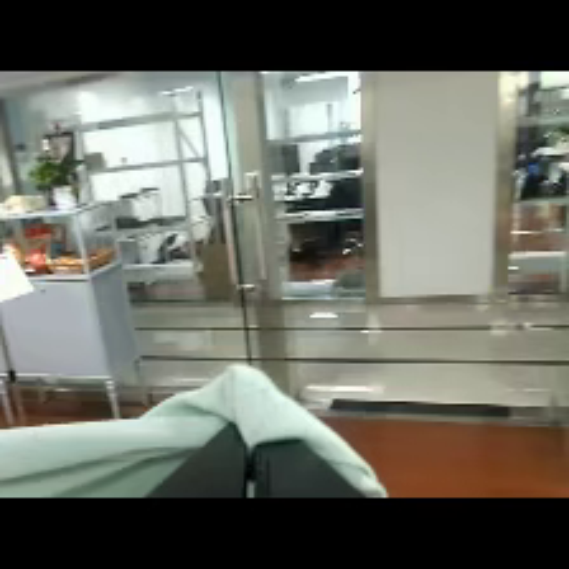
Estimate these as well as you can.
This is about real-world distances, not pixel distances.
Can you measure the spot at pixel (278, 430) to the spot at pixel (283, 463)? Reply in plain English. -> Around 11 mm, point to point.
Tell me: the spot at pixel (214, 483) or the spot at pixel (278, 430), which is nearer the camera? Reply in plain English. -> The spot at pixel (214, 483).
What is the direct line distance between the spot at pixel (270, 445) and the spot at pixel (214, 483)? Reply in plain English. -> 29 mm or so.
